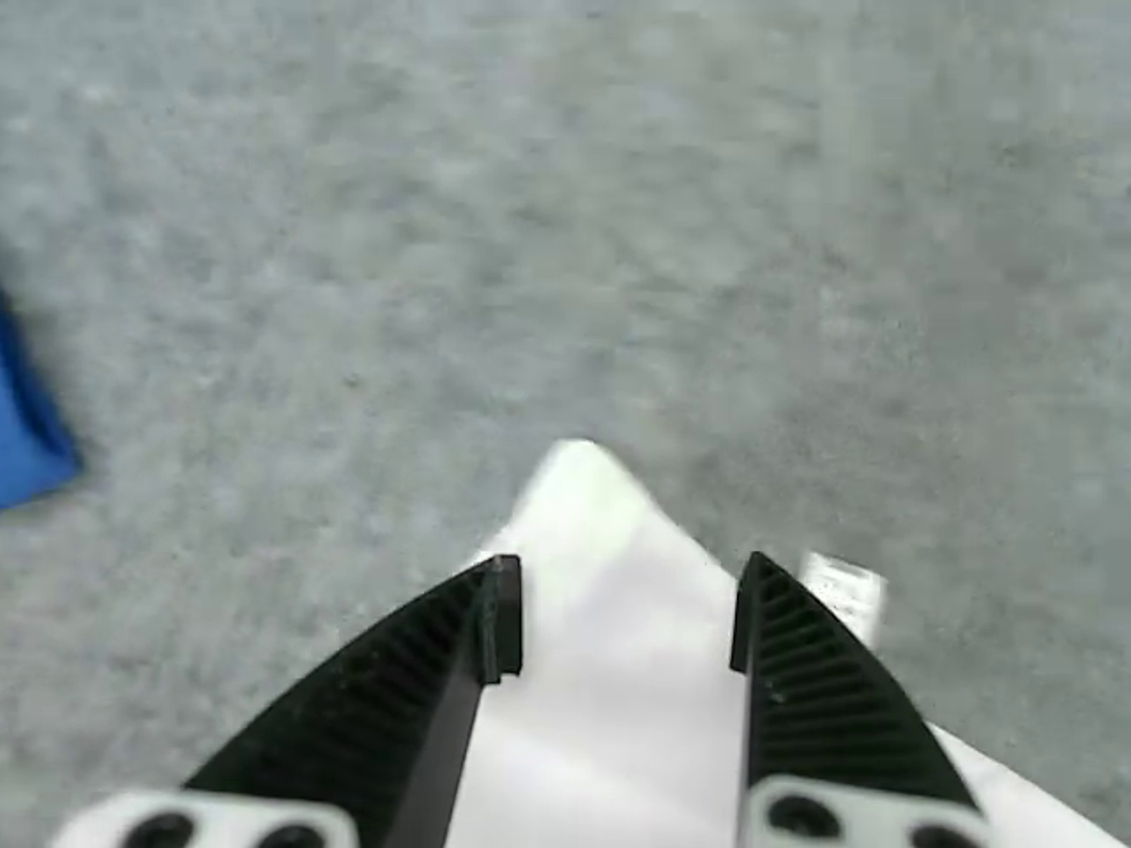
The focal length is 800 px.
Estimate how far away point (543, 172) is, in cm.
13.6
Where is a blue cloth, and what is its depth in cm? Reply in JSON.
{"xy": [27, 442], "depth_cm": 12.4}
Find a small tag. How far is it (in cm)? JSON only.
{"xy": [842, 592], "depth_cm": 14.9}
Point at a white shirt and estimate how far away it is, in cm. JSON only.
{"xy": [592, 513], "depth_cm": 14.1}
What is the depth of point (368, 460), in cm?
13.7
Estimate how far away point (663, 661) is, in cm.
14.5
